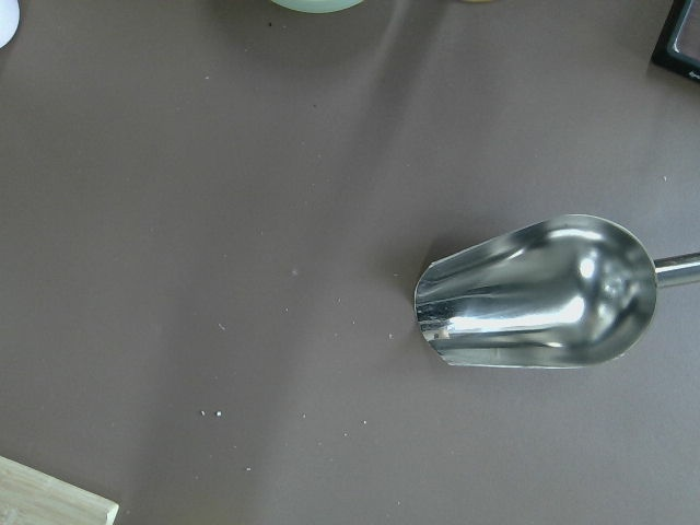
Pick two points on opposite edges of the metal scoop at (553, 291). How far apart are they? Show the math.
Actual span ≈ 15.1 cm
Endpoints: (415, 291), (656, 291)
Span in the image = 656 − 415 = 241 px
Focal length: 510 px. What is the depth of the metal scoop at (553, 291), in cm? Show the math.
Distance = focal length × actual span / span in the image = 510 × 15.1 / 241 = 32.0 cm
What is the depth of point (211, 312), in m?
0.353
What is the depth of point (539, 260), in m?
0.324
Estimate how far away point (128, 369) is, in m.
0.352
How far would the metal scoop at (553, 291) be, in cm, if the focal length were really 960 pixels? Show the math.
Distance = focal length × actual span / span in the image = 960 × 15.1 / 241 = 60.1 cm
